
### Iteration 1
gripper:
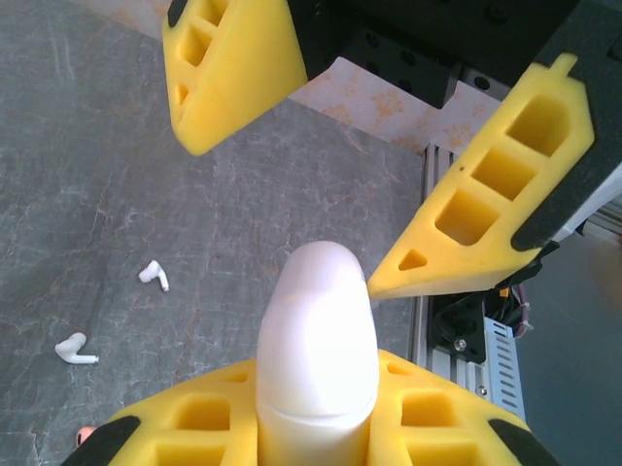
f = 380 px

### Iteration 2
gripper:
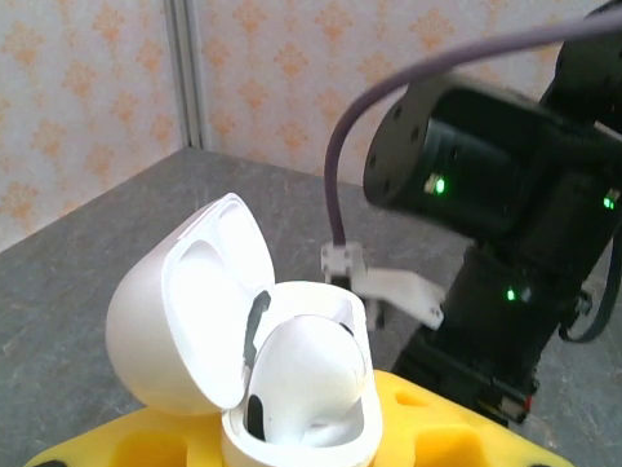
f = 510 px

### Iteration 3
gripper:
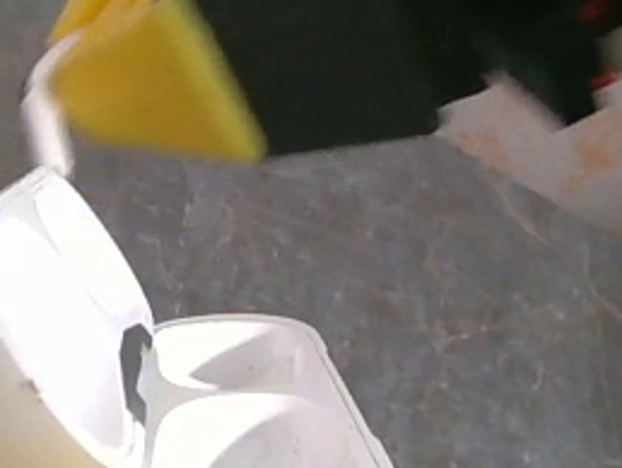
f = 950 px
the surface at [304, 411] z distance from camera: 7.3 cm.
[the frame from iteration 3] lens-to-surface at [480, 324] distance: 54.2 cm.
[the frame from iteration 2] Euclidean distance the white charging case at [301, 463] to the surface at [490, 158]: 19.1 cm.
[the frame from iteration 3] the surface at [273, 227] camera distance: 53.4 cm.
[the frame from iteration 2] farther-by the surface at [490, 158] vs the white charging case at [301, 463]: 16.4 cm.
